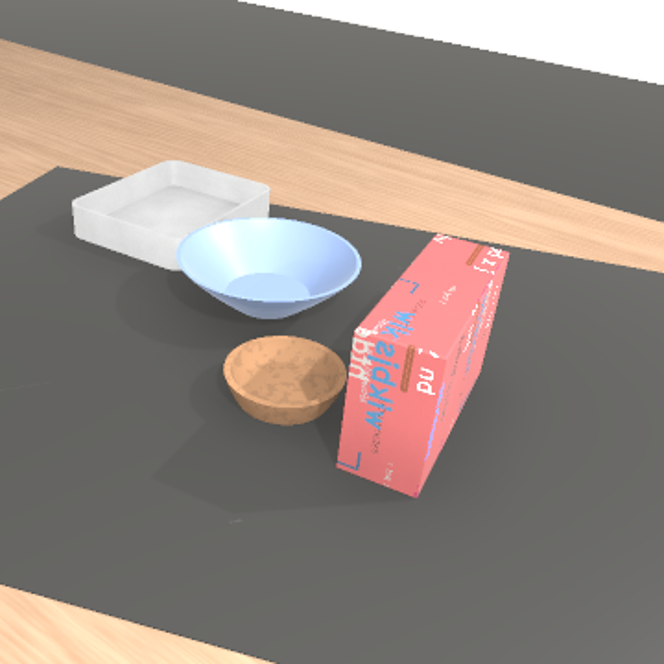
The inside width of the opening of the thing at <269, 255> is 9.5 cm.
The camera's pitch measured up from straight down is 58 degrees.
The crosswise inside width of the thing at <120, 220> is 8.3 cm.
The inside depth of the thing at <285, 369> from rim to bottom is 1.1 cm.
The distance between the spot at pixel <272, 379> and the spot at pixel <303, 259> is 10.6 cm.
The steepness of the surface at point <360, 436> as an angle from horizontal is 90 degrees.
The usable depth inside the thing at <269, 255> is 2.3 cm.
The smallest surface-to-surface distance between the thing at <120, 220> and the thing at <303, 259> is 1.2 cm.
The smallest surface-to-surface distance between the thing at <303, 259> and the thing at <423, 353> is 3.9 cm.
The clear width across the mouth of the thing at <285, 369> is 5.0 cm.
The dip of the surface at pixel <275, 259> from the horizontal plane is 41 degrees.
